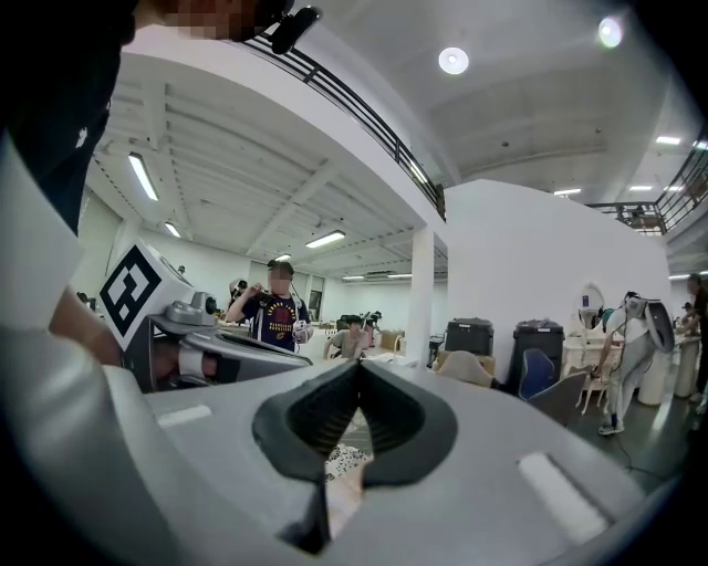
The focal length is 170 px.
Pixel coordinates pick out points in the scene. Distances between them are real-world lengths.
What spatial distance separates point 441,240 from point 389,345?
12.401 feet

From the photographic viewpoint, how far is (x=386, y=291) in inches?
235.62

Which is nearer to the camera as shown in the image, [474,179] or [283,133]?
[283,133]

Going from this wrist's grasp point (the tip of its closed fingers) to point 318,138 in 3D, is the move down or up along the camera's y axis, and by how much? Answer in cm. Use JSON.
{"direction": "up", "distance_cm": 116.4}

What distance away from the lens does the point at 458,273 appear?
2.510 meters

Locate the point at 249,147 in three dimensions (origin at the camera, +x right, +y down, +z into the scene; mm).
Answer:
(-1154, -1365, 1298)

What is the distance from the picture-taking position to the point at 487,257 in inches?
87.32

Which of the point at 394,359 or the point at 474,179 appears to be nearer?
the point at 394,359

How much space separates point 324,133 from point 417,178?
81.65 inches

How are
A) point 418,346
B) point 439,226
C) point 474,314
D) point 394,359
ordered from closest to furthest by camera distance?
point 394,359, point 418,346, point 474,314, point 439,226

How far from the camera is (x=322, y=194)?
2.086 metres

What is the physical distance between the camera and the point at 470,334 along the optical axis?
165.3cm

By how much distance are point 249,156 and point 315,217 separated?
1.421 meters

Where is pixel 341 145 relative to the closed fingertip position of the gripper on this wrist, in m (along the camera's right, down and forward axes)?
(-0.135, -1.127, 1.039)

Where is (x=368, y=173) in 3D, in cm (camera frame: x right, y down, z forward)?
(9.8, -98.8, 143.0)

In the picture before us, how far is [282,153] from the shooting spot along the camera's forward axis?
4.695ft

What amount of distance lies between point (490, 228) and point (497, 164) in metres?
4.138

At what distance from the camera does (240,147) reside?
4.177 feet

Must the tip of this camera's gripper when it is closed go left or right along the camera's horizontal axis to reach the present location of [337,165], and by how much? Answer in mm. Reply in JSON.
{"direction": "left", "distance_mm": 186}

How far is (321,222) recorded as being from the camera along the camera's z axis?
2.888 metres

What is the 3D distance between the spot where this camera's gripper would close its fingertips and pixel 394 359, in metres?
1.854

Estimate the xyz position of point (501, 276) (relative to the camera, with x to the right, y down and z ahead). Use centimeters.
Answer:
(212.5, 0.8, 201.5)

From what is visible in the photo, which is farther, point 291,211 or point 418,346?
point 291,211

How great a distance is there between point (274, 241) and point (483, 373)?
457.4cm

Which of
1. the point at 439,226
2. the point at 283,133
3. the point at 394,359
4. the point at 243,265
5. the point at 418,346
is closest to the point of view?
the point at 283,133

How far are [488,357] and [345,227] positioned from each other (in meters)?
2.900

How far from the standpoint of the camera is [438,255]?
3700 mm
